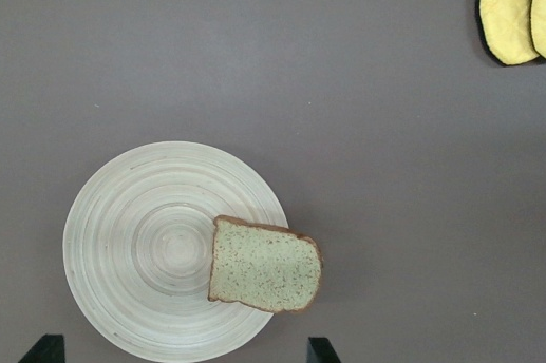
<question>Before I pick it up, is the bread at column 265, row 266 wider than 200 mm? Write 1 for yes and 0 for no.</question>
<answer>0</answer>
<question>How far off is the bread at column 265, row 266 from whoever took this picture?</question>
<answer>~517 mm</answer>
<question>How far is the plate at column 163, row 297 from me, looking through this camera?</question>
<answer>~567 mm</answer>
